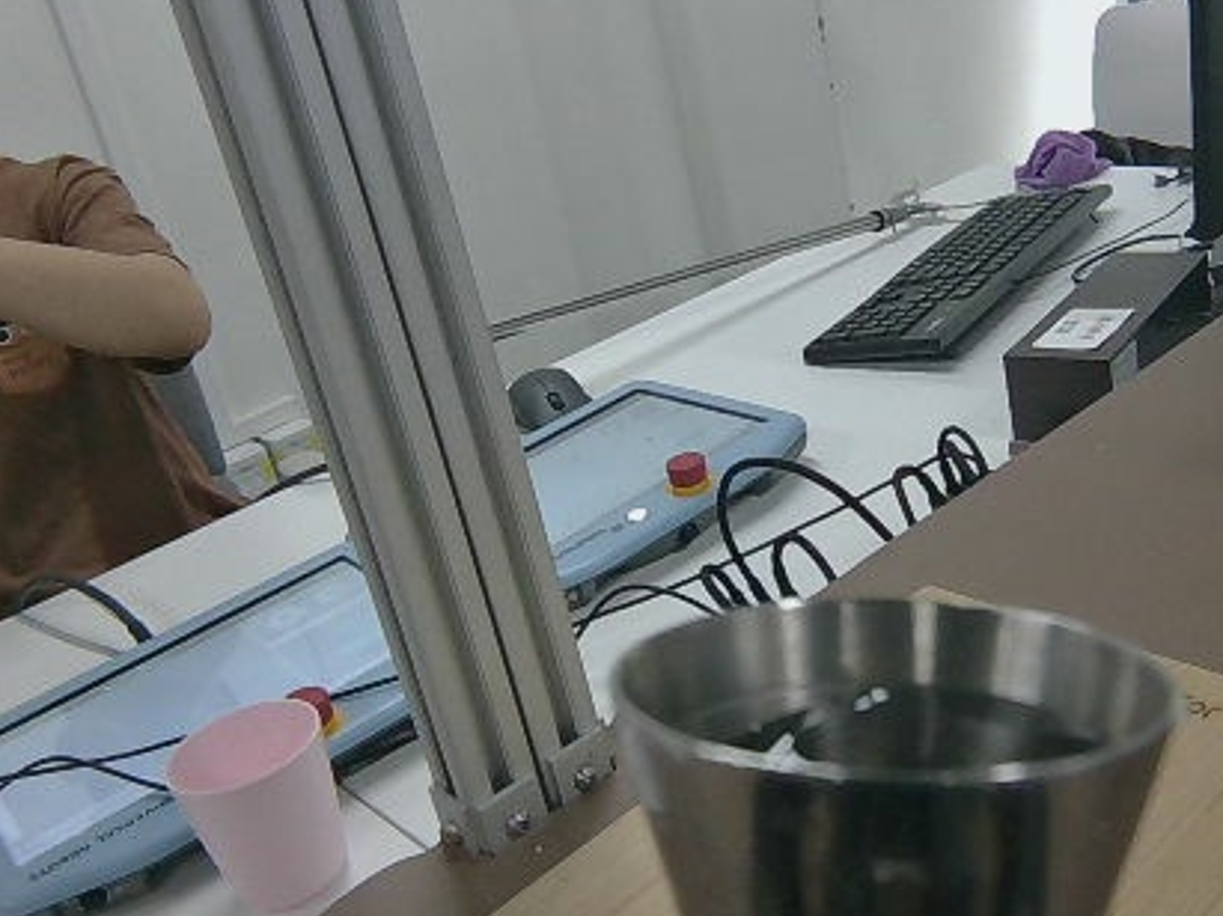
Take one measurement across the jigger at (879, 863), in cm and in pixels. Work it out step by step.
True size ≈ 3.5 cm
Endpoints: (665, 863), (1120, 863)
Size in the image = 1120 - 665 = 455 px
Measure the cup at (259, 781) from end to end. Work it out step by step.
True size ≈ 10.1 cm
Endpoints: (225, 714), (315, 892)
Size in the image = √((315 - 225)² + (892 - 714)²) = 199 px
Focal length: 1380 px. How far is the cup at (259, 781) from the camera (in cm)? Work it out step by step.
Distance from the camera = focal length · true size / size in the image = 1380 · 10.1 / 199 = 70.0 cm
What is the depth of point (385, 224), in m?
0.453
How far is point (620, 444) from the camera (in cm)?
108.1
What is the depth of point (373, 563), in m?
0.487
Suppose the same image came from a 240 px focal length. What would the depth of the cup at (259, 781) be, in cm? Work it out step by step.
Distance from the camera = focal length · true size / size in the image = 240 · 10.1 / 199 = 12.2 cm
